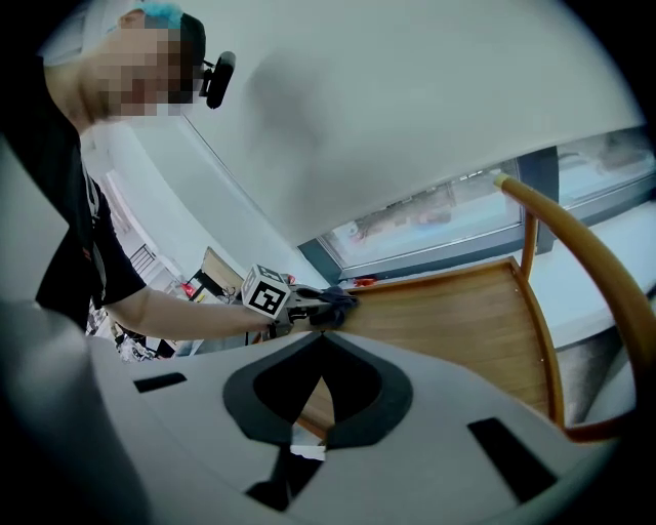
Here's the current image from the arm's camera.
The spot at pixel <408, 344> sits 21.3 centimeters from the camera.
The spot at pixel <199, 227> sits 47.1 centimeters from the camera.
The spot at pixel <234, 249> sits 52.9 centimeters from the camera.
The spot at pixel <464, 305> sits 19.5 centimeters from the camera.
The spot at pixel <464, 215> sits 48.8 centimeters from the camera.
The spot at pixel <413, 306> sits 26.0 centimeters from the camera.
